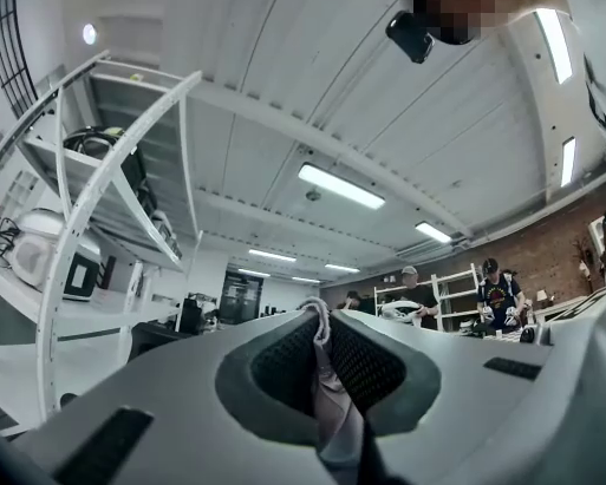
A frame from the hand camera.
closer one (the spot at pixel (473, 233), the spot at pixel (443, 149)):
the spot at pixel (443, 149)
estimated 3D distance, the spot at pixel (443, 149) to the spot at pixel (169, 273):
6.44 m
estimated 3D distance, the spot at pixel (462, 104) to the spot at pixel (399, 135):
0.75 m
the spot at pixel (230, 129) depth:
1.72 m
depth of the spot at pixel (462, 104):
1.02 m
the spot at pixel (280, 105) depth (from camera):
1.44 m
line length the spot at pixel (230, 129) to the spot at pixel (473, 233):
5.13 m
